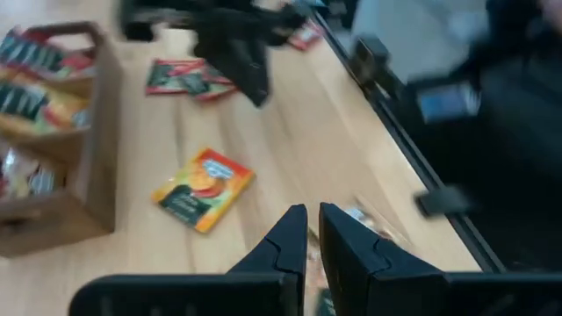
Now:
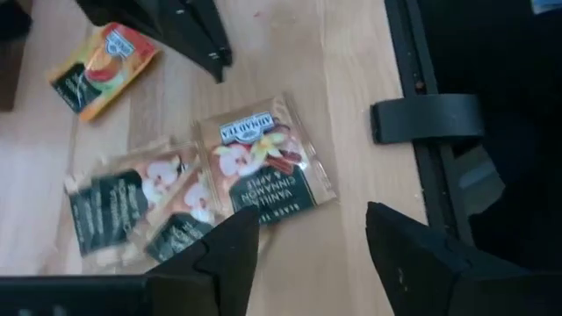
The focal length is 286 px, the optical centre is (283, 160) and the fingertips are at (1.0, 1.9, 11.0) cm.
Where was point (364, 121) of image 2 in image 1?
[412, 205]
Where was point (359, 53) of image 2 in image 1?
[390, 165]
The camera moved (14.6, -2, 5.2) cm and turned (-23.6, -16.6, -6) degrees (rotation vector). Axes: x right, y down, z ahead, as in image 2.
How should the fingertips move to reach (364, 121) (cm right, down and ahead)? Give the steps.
In image 1: (412, 205)
Lens distortion: small
With the camera's turn undone = (412, 205) rotated by (23.6, 16.6, 6) degrees = (533, 103)
Parallax in x = 533 - 364 = 169 px
Pixels from centre = 533 - 283 = 250 px
Depth = (focal length × move right - pixels from centre × move ahead) / parallax = (286 × 14.6 - 250 × 5.2) / 169 = (4175.6 - 1300) / 169 = 2875.6 / 169 = 17.0 cm
Right of the camera = (x - centre x) × depth / focal length = (364 - 283) × 17.0 / 286 = 4.8 cm
Down from the camera = (y - centre y) × depth / focal length = (121 - 160) × 17.0 / 286 = -2.3 cm
Offset = (right, down, depth) - fingertips = (4.8, -2.3, 17.0) - (1.0, 1.9, 11.0) = (3.8, -4.2, 6.0) cm
Would closing now pinch that exact spot? no
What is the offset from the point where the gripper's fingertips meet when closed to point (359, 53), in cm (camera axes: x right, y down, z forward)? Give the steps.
In image 1: (390, 165)
Lens distortion: small
With the camera's turn undone = (390, 165) rotated by (23.6, 16.6, 6) degrees = (521, 50)
Parallax in x = 521 - 359 = 162 px
Pixels from centre = 521 - 283 = 238 px
Depth = (focal length × move right - pixels from centre × move ahead) / parallax = (286 × 14.6 - 238 × 5.2) / 162 = (4175.6 - 1237.6) / 162 = 2938 / 162 = 18.1 cm
Right of the camera ≈ 4.9 cm
Down from the camera ≈ -6.9 cm
Offset = (right, down, depth) - fingertips = (4.9, -6.9, 18.1) - (1.0, 1.9, 11.0) = (3.9, -8.8, 7.1) cm
Would closing now pinch that exact spot? no
